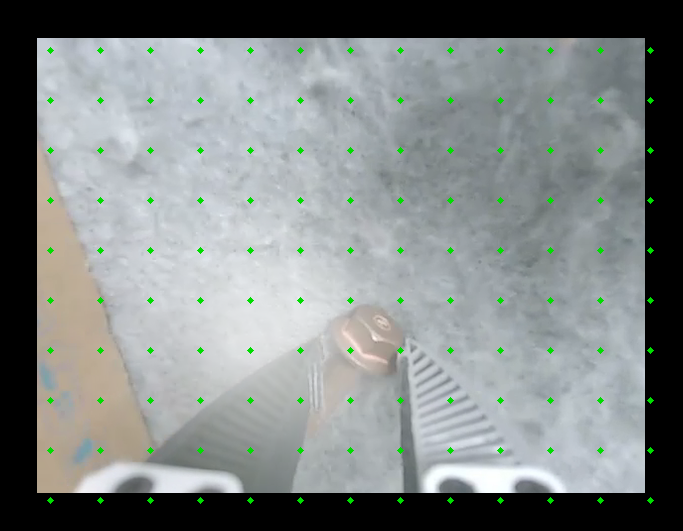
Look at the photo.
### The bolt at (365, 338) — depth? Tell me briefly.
The bolt at (365, 338) sits about 11.3cm away.

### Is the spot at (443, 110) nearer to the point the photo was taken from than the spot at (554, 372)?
yep

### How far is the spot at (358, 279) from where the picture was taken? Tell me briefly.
Roughly 12.0cm from the viewpoint.

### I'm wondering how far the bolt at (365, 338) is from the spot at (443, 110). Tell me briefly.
roughly 5.7cm

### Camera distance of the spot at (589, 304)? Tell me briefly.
Maybe 12.0cm.

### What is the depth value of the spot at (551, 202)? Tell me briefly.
Roughly 10.9cm.

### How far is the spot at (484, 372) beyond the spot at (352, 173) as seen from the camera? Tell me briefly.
Around 2.1cm, I think.

